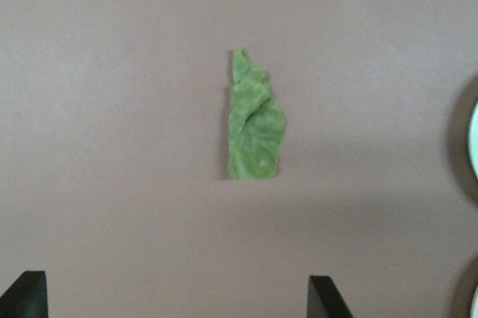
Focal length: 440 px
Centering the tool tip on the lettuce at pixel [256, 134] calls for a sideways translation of 2.7in to the right.
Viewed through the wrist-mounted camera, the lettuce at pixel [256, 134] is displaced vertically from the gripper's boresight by 1.0in up.
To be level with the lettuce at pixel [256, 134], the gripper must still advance 13.8in.
